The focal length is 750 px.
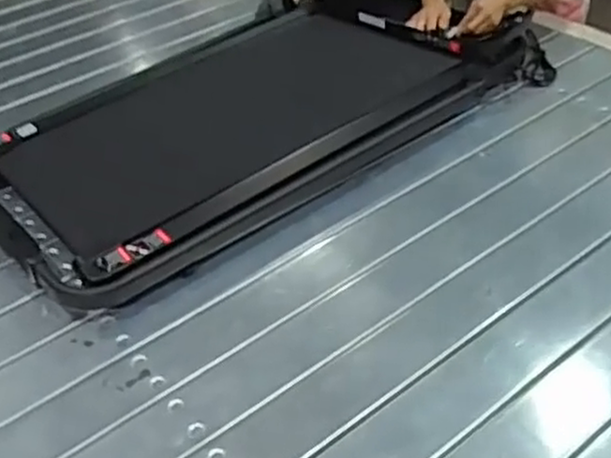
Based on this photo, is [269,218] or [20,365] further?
[269,218]

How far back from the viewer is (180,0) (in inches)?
87.05

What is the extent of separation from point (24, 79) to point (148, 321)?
2.958ft

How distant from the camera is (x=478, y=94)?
1.610 m

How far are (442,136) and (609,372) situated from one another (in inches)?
23.90

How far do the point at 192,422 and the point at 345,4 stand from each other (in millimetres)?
1157

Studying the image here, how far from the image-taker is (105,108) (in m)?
1.474

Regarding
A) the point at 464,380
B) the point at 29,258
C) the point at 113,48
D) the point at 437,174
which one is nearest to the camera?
the point at 464,380

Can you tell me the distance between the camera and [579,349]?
1071 mm

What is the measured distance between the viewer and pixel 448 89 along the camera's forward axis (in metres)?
1.487

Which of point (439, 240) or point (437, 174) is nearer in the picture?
point (439, 240)

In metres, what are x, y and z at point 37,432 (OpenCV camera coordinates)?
(-0.356, 0.270, 0.991)

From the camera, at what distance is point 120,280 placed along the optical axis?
1.130 metres

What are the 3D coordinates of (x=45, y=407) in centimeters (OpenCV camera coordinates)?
(-35.7, 24.5, 102.1)

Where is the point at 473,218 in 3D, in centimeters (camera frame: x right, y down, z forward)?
(27.6, -1.7, 124.2)

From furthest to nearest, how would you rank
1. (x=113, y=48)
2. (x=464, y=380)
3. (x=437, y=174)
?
(x=113, y=48)
(x=437, y=174)
(x=464, y=380)

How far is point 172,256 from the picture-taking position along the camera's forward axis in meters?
1.177

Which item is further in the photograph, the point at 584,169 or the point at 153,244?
the point at 584,169

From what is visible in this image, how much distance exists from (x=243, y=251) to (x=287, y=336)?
19.6 cm

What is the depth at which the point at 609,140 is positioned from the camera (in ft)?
4.840

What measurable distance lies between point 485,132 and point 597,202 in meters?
0.286

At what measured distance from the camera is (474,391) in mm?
1007

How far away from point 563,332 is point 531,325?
0.044 m
